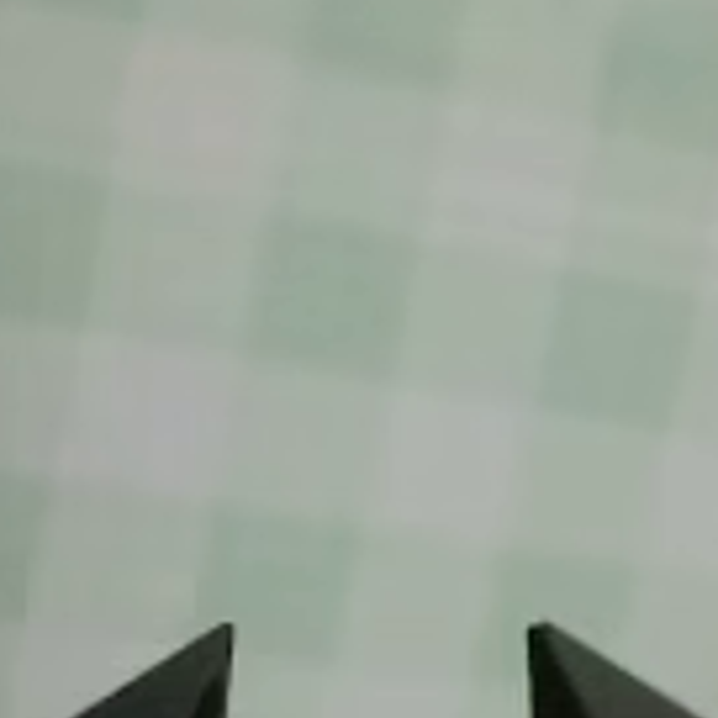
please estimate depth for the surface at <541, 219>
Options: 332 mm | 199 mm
332 mm
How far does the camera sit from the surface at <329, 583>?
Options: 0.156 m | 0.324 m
0.324 m
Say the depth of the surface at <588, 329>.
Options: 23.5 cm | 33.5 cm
33.5 cm
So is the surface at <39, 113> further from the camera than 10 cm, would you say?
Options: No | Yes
Yes
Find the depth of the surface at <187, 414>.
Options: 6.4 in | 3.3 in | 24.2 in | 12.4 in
12.4 in
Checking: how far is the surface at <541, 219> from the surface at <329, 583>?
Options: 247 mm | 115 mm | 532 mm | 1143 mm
115 mm
